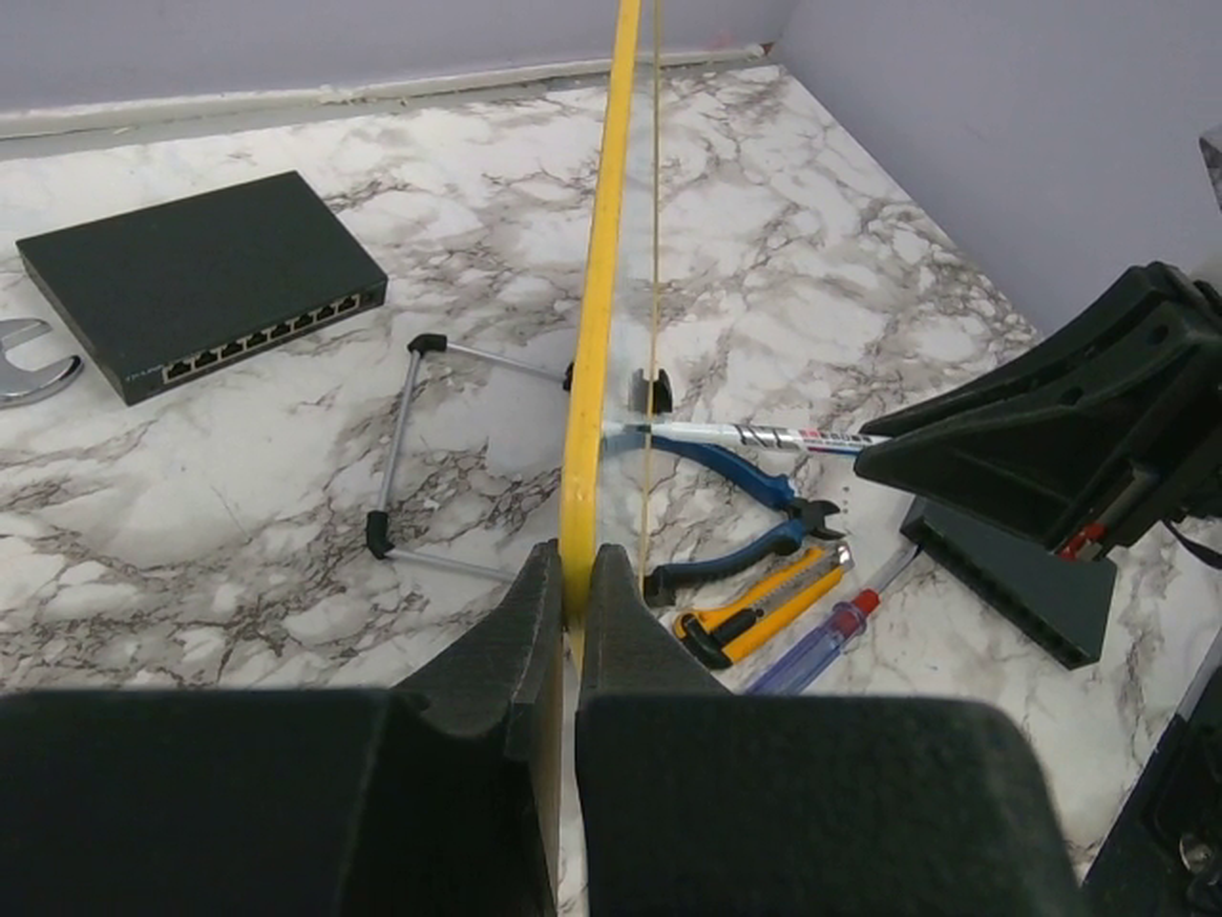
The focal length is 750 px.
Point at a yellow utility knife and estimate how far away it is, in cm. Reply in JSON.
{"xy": [718, 635], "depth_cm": 41.8}
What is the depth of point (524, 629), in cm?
10.0
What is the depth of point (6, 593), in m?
0.324
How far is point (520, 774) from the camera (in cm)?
6.8
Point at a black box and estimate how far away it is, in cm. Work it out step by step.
Pixel: (172, 291)
Opposite edges: (69, 324), (335, 217)
Apparent size = sqrt((335 - 69)^2 + (324 - 217)^2) = 287 px
True size: about 15.9 cm
Distance from the camera = focal length * true size / apparent size = 750 * 15.9 / 287 = 41.6 cm
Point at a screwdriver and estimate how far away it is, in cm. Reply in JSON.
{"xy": [816, 650], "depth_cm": 44.5}
